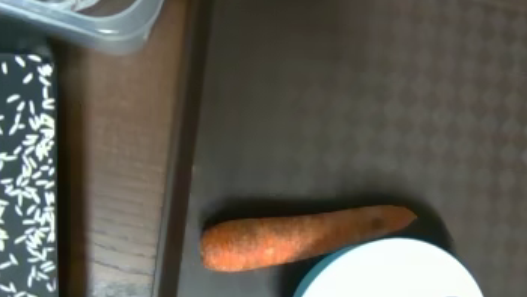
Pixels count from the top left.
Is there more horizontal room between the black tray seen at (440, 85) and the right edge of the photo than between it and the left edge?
no
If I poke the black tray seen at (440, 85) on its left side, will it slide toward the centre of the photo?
no
